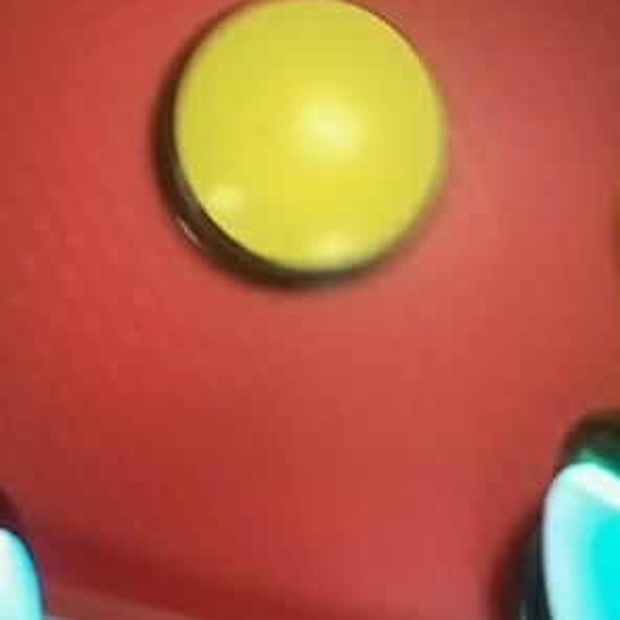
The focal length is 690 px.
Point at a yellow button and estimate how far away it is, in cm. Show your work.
Position in the image: (308, 128)
Opposite edges: (209, 32), (408, 231)
Size in the image = √((408 - 209)² + (231 - 32)²) = 281 px
Real size ≈ 7.5 cm
Depth = focal length · real size / size in the image = 690 · 7.5 / 281 = 18.4 cm
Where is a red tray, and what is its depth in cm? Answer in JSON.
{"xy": [285, 482], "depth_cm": 21.8}
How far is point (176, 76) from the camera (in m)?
0.211
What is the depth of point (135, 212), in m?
0.211
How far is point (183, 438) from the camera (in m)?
0.214
